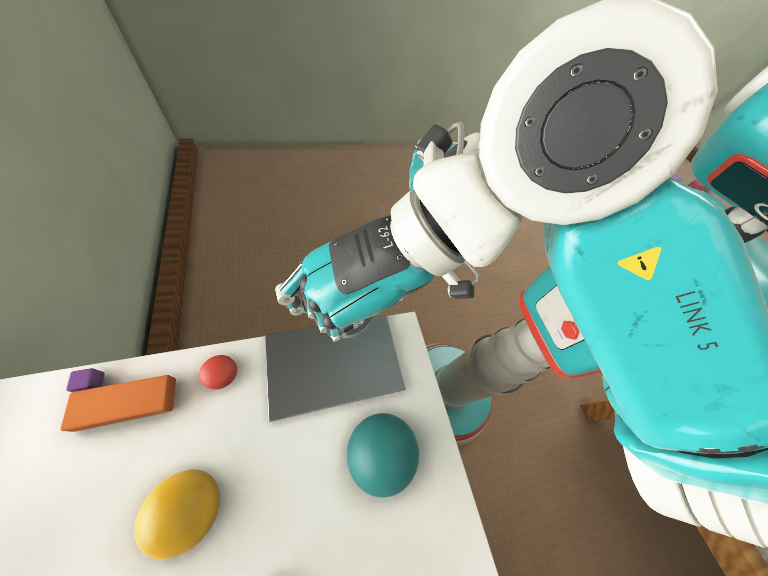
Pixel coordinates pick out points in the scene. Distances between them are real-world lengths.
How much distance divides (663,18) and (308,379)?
1.583 feet

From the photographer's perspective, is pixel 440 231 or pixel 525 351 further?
pixel 525 351

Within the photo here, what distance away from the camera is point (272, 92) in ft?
5.274

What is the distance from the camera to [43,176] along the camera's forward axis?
779mm

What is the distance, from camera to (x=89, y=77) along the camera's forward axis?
1.018 m

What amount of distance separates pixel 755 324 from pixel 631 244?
1.81 inches

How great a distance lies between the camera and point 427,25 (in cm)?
150.7

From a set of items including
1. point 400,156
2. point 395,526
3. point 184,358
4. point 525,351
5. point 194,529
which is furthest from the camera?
point 400,156

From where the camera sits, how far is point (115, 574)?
0.324 metres

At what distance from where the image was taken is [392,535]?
379 millimetres

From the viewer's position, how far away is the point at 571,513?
3.553 feet

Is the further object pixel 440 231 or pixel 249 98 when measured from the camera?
pixel 249 98

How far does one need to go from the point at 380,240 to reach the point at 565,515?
4.855 ft

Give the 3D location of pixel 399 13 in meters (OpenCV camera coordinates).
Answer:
(0.080, -1.413, 1.436)

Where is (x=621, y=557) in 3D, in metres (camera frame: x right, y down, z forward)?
(0.884, 1.003, 1.038)

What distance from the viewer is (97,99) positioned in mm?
1045

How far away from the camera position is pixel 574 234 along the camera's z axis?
0.096 metres

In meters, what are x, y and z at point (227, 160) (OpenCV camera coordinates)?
(-0.975, -0.794, 1.737)

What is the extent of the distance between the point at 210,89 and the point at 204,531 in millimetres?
1962

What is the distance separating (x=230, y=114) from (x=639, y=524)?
110.21 inches

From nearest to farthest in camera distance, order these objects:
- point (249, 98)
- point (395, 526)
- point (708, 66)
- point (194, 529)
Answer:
point (708, 66) < point (194, 529) < point (395, 526) < point (249, 98)

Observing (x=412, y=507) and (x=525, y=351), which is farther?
(x=525, y=351)
